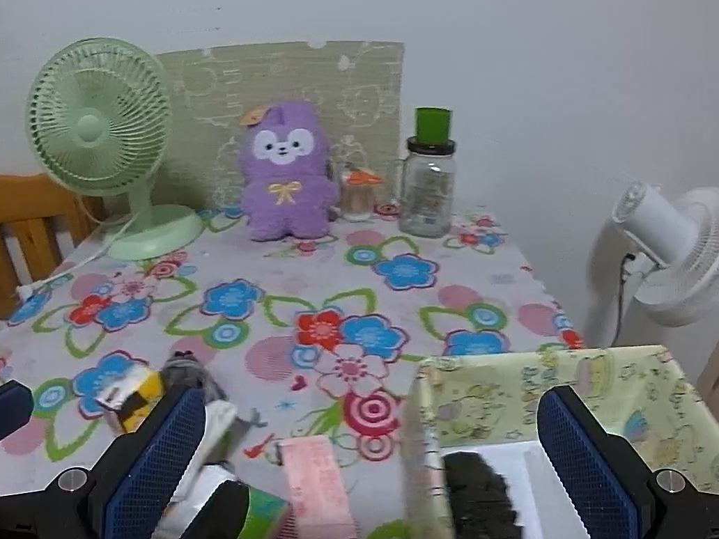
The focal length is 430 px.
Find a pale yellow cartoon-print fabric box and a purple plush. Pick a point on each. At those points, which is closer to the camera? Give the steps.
Pale yellow cartoon-print fabric box: pixel (464, 401), depth: about 27.8 cm
Purple plush: pixel (290, 193), depth: about 60.3 cm
Compare the depths: 27.8 < 60.3
Answer: pale yellow cartoon-print fabric box
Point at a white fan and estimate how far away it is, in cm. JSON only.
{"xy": [692, 244], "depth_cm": 61.9}
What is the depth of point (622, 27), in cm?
61.5
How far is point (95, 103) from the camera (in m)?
0.418
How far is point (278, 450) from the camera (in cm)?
31.2
